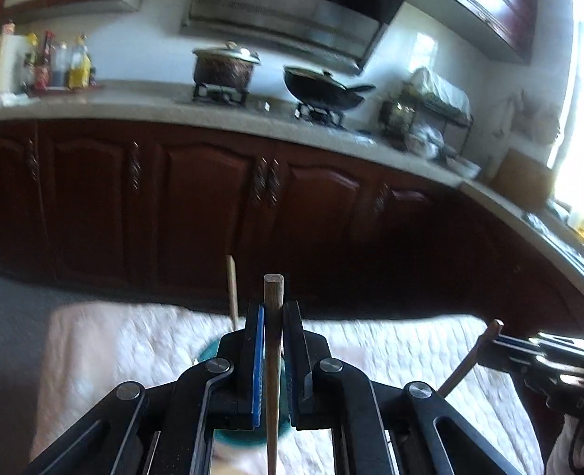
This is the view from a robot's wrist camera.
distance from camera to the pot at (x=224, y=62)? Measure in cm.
80.6 cm
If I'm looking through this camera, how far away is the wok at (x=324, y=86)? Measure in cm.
90.8 cm
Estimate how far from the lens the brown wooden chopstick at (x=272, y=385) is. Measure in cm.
12.2 cm
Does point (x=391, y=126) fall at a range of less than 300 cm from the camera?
yes
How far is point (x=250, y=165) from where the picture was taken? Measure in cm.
85.3 cm
